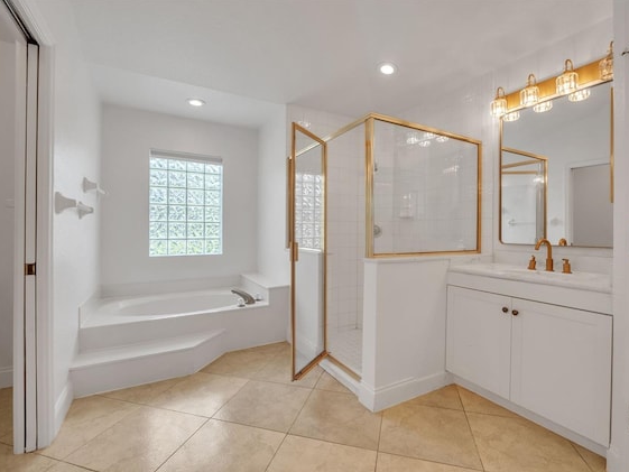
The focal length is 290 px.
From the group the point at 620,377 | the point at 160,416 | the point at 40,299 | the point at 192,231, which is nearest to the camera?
the point at 620,377

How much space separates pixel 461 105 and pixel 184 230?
10.7 feet

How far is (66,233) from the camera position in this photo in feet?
6.08

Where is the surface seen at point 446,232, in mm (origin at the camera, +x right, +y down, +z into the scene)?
(1049, -26, 2310)

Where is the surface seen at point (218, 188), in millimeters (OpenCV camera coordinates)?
(-1229, -601, 3777)

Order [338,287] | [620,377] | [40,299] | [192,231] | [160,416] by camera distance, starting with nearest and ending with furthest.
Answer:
[620,377]
[40,299]
[160,416]
[338,287]
[192,231]

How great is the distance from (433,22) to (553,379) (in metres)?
2.13

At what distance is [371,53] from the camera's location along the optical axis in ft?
6.87

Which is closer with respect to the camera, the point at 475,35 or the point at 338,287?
the point at 475,35

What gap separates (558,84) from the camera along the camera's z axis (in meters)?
1.85

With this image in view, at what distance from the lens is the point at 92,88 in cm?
261

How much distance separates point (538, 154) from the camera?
204 centimetres

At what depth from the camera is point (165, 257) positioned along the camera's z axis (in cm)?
347

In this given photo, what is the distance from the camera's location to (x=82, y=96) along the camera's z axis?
223cm

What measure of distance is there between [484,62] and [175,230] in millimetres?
3491

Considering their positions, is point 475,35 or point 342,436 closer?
point 342,436

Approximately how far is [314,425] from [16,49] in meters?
2.44

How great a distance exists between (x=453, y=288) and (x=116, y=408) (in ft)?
7.66

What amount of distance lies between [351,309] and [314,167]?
142 cm

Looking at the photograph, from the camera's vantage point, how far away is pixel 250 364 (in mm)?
2475

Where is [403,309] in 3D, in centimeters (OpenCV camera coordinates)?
(58, 48, 190)

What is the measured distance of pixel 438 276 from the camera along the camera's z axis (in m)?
2.04
